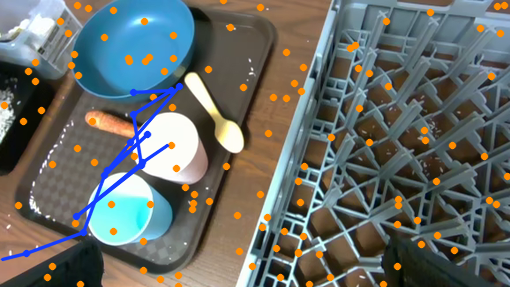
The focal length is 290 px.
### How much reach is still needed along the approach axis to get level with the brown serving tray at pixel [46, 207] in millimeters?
Approximately 275 mm.

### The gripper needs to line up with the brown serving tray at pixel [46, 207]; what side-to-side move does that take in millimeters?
283 mm to the left, roughly.

